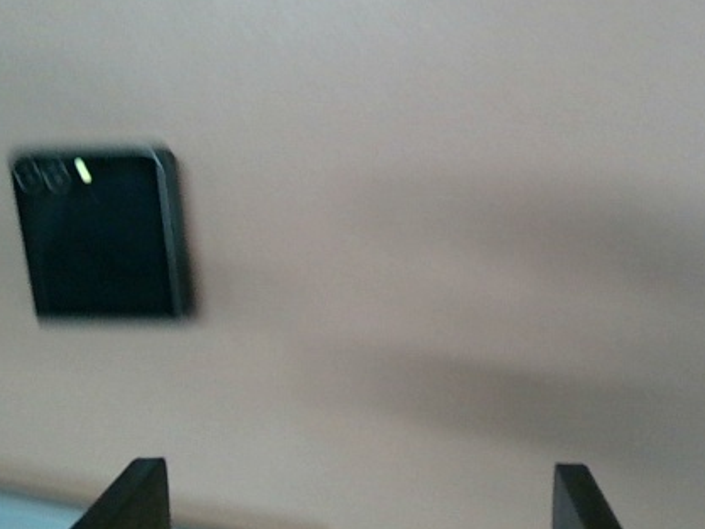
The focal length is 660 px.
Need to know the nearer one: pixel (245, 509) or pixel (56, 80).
pixel (56, 80)
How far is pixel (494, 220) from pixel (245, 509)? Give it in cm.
~20.1 cm
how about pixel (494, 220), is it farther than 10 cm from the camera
yes
